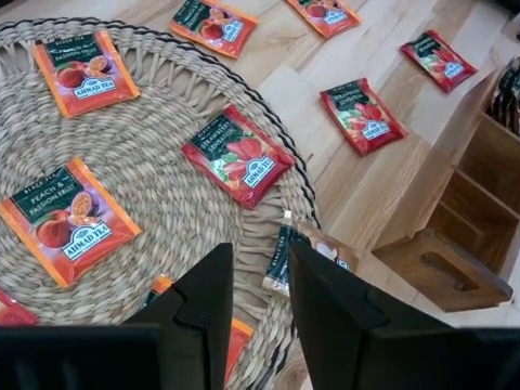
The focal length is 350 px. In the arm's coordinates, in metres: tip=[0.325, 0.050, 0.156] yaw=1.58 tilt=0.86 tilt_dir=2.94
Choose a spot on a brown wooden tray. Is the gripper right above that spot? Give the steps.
Brown wooden tray: at (455, 206)
Spot straight below the gripper: (195, 326)
Gap right in the image ~ 0.223 m
Gap up in the image ~ 0.103 m
Image right, in the arm's axes = (cos(yaw), sin(yaw)) = (cos(1.58), sin(1.58)) = (-0.009, 1.000)
Image up, in the arm's axes = (-sin(yaw), cos(yaw)) = (-1.000, -0.009)
Move = gap right * image right + gap up * image up = 0.223 * (-0.009, 1.000) + 0.103 * (-1.000, -0.009) = (-0.105, 0.222) m
Goal = tip + move = (0.325, 0.050) + (-0.105, 0.222) = (0.220, 0.272) m
Distance to move = sqrt((-0.105)**2 + 0.222**2) = 0.246 m
Lined up (within 0.02 m)? 0.246 >= 0.02, so no
